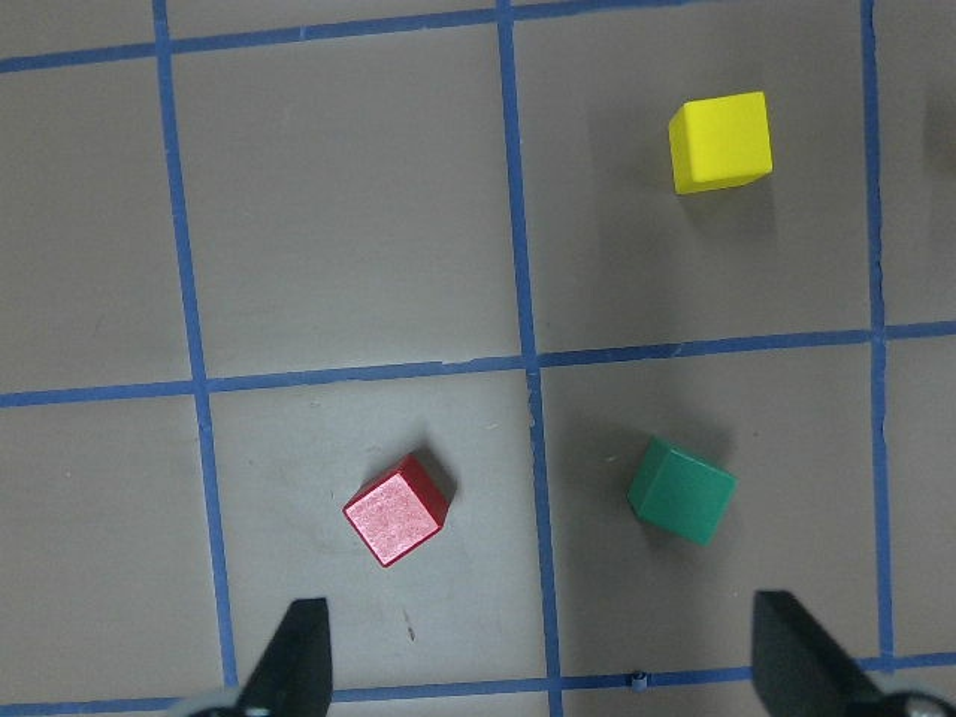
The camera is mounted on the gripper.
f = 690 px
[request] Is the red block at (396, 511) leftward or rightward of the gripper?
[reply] Left.
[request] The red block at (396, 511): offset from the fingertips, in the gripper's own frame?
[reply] Left 7.0 cm, then down 7.3 cm, then forward 28.3 cm.
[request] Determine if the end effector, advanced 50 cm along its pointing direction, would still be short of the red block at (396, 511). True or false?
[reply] False.
